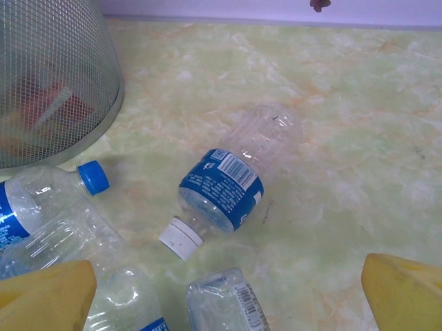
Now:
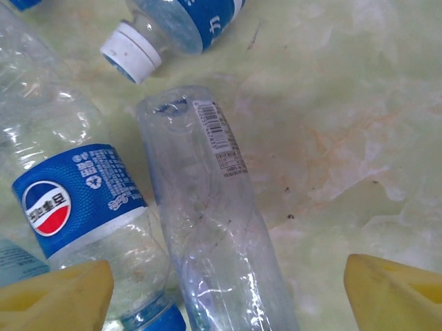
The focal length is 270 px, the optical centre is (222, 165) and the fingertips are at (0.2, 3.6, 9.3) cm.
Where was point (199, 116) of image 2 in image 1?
[239, 300]
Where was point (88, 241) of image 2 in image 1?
out of view
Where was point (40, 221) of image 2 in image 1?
out of view
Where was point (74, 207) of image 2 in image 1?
out of view
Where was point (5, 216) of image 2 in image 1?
out of view
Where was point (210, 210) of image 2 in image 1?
out of view
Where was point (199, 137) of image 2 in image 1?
[239, 318]
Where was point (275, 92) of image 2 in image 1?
[286, 260]
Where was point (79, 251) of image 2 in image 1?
out of view
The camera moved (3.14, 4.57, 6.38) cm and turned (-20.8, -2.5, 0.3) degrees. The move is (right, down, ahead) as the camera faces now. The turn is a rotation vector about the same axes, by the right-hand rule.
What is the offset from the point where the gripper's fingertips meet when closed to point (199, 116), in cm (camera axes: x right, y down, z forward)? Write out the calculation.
In image 1: (239, 300)
Lens distortion: small
Corrected for the turn = (239, 300) rotated by (20.8, 2.5, -0.3) degrees = (249, 192)
Shift in y = 192 - 116 = 76 px
Pixels from centre = 192 - 165 = 27 px
Depth = (focal length * move down - pixels from centre * move ahead) / shift = (270 * 4.57 - 27 * 6.38) / 76 = (1233.9 - 172.26) / 76 = 1061.64 / 76 = 14.0 cm
Right of the camera = (x - centre x) * depth / focal length = (199 - 222) * 14.0 / 270 = -1.2 cm
Down from the camera = (y - centre y) * depth / focal length = (116 - 165) * 14.0 / 270 = -2.5 cm
From the fingertips = (right, down, depth) - fingertips = (-1.2, -2.5, 14.0) - (0.2, 3.6, 9.3) = (-1.4, -6.1, 4.7) cm
If I closed now, would that point be between the fingertips? no
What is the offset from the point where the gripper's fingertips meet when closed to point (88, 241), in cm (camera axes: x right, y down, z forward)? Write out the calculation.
In image 1: out of view, so can't triangulate
Estimated depth ≈ 13.1 cm
Right of the camera = (x - centre x) * depth / focal length = (88 - 222) * 13.1 / 270 = -6.5 cm
Down from the camera = (y - centre y) * depth / focal length = (241 - 165) * 13.1 / 270 = 3.7 cm
From the fingertips = (right, down, depth) - fingertips = (-6.5, 3.7, 13.1) - (0.2, 3.6, 9.3) = (-6.7, 0.1, 3.8) cm
If I closed now, would that point be between the fingertips? no
